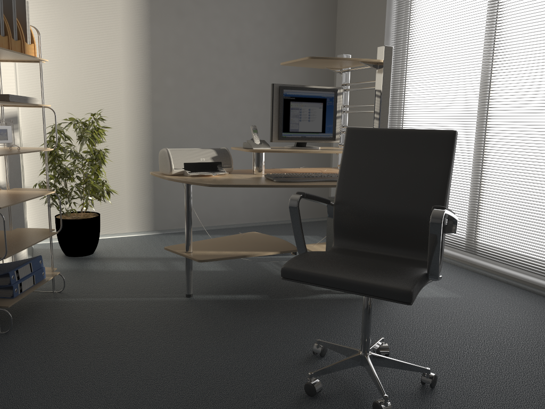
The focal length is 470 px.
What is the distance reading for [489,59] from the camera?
3394 millimetres

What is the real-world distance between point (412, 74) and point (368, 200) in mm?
2442

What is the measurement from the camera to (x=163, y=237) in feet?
14.2

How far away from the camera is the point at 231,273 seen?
3337 mm

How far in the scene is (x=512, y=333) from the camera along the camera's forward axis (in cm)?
248

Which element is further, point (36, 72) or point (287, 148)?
point (36, 72)

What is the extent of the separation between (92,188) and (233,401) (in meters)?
2.43

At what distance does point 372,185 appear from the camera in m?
2.07

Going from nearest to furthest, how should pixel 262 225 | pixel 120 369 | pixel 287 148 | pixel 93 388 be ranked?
pixel 93 388
pixel 120 369
pixel 287 148
pixel 262 225

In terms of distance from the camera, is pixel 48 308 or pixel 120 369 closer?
pixel 120 369

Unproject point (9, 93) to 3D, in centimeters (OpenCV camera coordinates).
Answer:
(-169, -71, 303)

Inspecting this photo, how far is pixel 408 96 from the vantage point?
14.2 feet

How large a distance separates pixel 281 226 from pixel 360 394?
3106 mm

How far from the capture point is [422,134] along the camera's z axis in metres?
2.01

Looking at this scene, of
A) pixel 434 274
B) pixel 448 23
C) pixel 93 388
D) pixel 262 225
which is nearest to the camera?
pixel 434 274

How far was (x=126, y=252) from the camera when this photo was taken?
12.5ft

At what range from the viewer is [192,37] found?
4.33m

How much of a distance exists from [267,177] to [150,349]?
1127mm

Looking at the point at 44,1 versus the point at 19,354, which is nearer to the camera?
the point at 19,354

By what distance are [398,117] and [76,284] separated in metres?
3.11

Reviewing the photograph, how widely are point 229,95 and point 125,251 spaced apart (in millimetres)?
1799

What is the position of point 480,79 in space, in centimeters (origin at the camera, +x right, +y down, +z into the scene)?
(158, -95, 360)

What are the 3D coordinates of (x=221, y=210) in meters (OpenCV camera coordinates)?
(-0.51, 0.06, 4.74)
